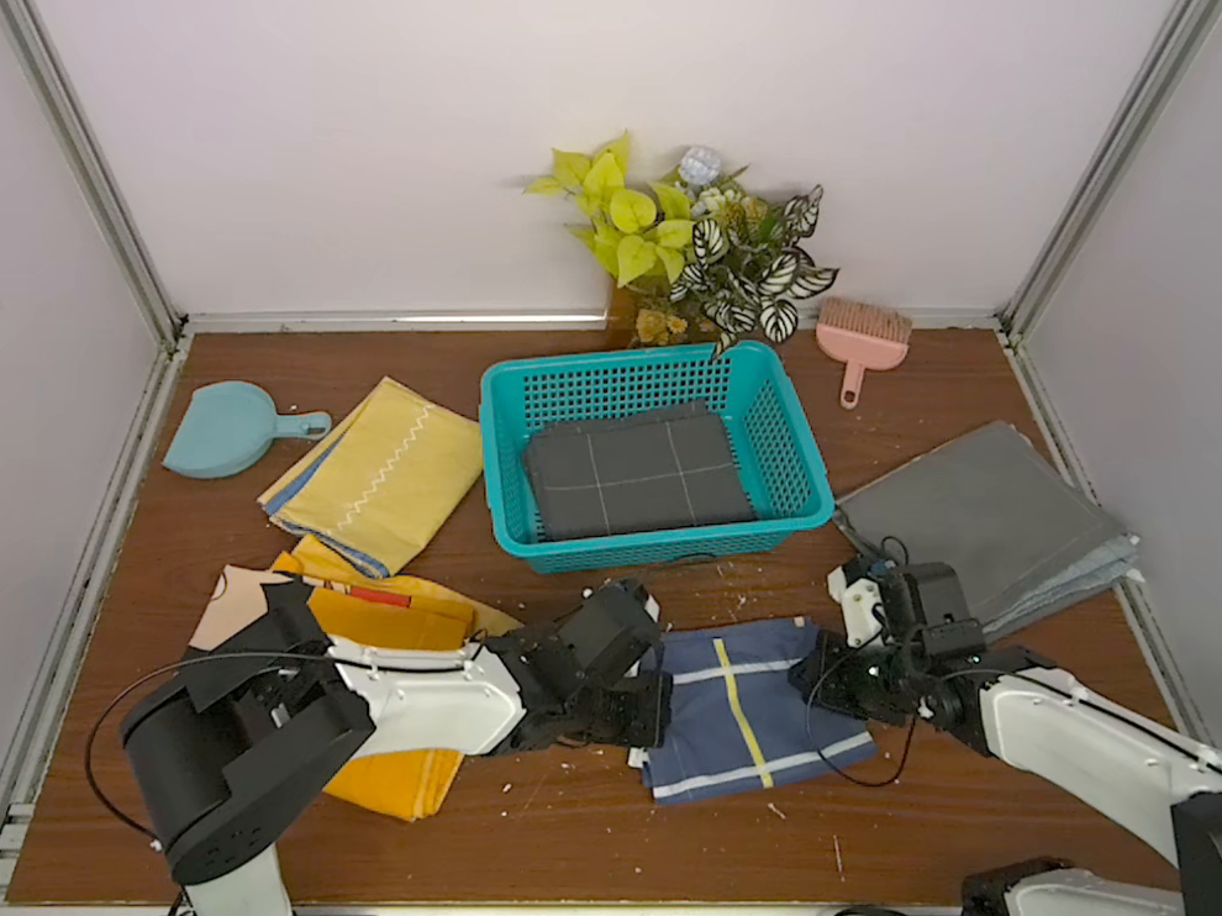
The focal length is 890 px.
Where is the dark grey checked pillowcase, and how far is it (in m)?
(669, 466), 1.067 m
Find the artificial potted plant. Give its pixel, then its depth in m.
(674, 284), 0.932 m
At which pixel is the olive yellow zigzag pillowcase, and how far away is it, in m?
(372, 488), 1.050 m
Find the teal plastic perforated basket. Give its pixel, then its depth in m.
(699, 449), 1.075 m
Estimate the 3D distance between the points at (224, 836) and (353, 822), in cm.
41.4
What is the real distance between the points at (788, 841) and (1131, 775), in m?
0.377
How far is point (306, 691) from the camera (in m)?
0.515
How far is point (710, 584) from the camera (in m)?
0.982
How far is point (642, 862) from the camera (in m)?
0.809
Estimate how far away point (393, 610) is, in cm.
94.8
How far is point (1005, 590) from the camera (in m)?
0.954
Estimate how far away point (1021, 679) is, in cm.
60.1
